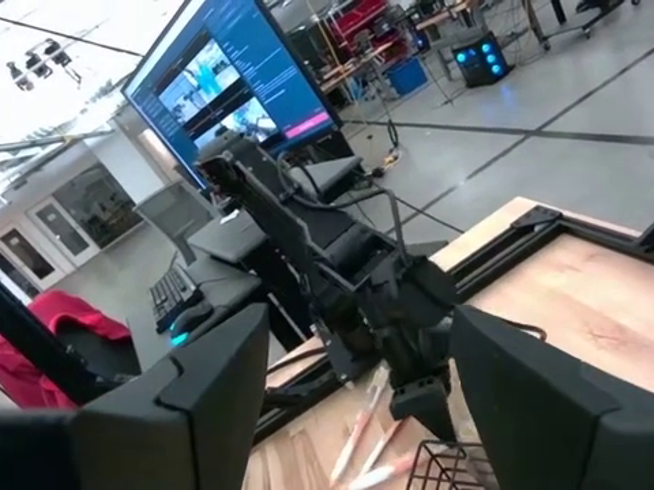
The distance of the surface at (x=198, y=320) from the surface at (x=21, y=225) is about 14 feet.
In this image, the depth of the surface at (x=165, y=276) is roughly 5 feet.
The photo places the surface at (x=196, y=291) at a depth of 4 feet.
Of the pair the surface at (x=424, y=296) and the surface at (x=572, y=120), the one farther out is the surface at (x=572, y=120).
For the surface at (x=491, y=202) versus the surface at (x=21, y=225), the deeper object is the surface at (x=21, y=225).
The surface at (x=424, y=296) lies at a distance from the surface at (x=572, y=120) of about 10 feet.
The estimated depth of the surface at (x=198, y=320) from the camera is 3 feet.
